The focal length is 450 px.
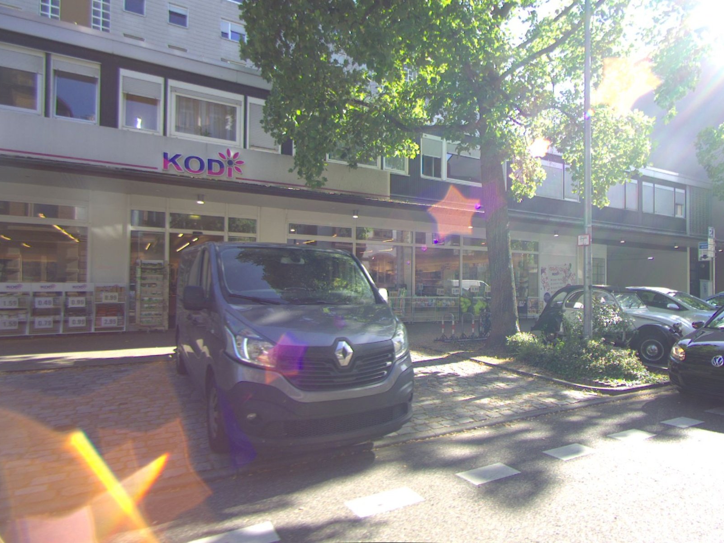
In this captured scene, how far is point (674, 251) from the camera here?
2433cm

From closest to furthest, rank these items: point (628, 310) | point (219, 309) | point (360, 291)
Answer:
point (219, 309)
point (360, 291)
point (628, 310)

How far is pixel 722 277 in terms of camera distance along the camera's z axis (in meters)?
24.4

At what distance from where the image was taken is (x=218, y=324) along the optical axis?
3.79 metres

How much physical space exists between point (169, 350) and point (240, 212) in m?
5.49

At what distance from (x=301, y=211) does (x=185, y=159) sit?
4.07 metres

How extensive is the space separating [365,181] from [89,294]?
739cm

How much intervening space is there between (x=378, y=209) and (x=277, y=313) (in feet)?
34.6

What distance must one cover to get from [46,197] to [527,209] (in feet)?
53.3

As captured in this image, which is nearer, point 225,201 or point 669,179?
point 225,201

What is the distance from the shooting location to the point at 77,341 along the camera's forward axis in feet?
31.5

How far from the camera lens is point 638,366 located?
23.4 ft

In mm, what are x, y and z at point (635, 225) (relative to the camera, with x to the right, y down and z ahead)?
(14001, -2290, 21975)

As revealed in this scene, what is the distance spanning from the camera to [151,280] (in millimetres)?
11460

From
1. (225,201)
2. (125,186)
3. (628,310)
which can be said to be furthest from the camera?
(225,201)

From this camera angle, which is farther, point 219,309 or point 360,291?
point 360,291

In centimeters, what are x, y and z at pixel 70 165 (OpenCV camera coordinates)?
(-595, -208, 955)

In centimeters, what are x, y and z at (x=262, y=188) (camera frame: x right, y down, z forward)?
(-248, -200, 1135)

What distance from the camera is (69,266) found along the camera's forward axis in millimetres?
11343

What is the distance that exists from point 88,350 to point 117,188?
191 inches

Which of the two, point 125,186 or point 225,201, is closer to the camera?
point 125,186

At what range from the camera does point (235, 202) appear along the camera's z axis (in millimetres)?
13033

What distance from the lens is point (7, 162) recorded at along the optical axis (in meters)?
9.08
